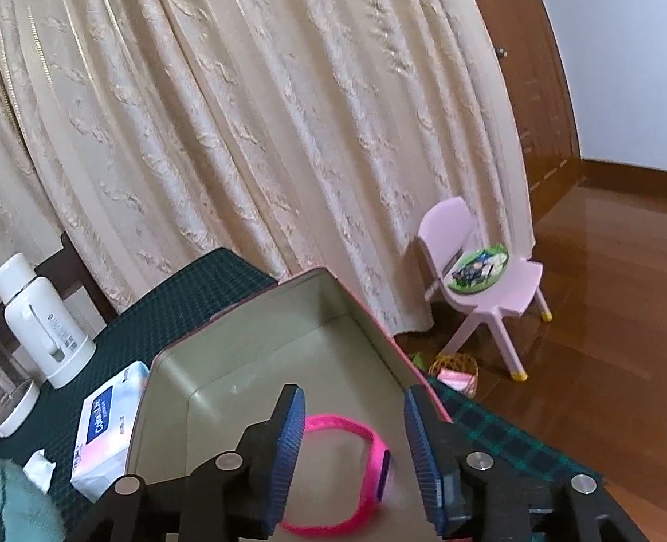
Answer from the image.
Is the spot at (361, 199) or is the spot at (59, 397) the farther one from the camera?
the spot at (361, 199)
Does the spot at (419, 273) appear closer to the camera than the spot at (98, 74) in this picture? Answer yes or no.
no
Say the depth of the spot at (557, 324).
110.7 centimeters
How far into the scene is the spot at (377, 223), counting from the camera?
105.8 centimeters
